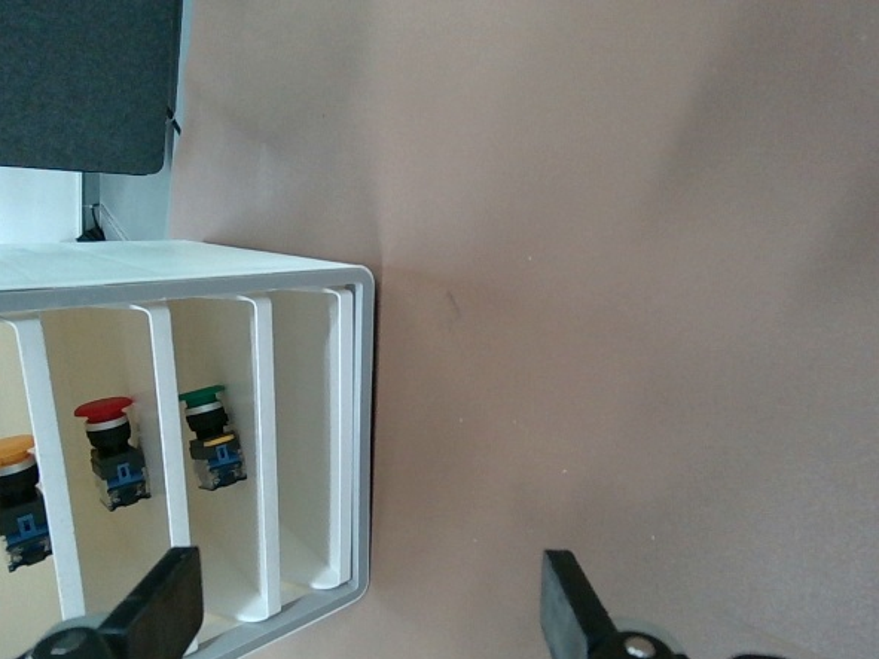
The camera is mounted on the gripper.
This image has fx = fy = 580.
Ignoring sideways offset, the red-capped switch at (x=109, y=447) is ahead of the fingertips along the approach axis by 25 cm.
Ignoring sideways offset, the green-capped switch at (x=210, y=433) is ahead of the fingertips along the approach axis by 28 cm.
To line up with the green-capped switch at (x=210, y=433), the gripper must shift left.
